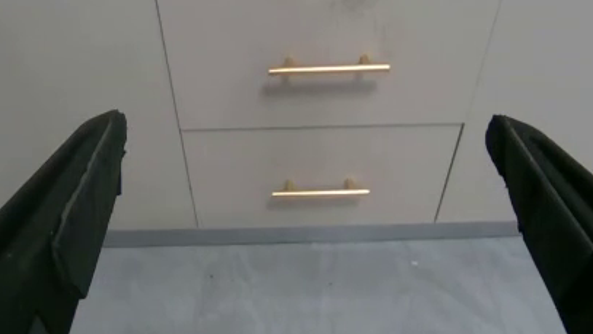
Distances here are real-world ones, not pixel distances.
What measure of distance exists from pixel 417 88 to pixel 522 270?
16.63 inches

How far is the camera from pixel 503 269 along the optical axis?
88.1 cm

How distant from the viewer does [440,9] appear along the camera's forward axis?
1.973ft

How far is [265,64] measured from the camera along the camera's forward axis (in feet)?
2.092

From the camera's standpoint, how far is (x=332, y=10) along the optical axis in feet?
1.936

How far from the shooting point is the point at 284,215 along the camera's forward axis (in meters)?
0.873

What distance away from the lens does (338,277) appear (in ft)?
2.818

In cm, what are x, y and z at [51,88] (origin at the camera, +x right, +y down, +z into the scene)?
(-33.8, -10.9, 63.7)

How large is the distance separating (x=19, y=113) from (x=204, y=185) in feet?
0.979

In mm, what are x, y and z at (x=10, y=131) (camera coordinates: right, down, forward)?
(-425, -52, 686)

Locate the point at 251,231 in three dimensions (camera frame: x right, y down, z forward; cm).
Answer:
(-8.7, 12.0, 90.8)

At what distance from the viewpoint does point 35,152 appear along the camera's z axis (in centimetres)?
71.7

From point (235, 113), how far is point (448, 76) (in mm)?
307

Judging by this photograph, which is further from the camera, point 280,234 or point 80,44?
point 280,234

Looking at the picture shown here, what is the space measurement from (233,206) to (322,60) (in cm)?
32.6

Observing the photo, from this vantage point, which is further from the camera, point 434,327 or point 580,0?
point 434,327

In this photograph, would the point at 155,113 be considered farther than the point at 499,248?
No

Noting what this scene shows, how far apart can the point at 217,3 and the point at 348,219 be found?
482 mm

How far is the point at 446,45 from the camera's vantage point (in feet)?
2.097

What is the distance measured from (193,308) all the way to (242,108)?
0.361 meters

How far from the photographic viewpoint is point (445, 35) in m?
0.628
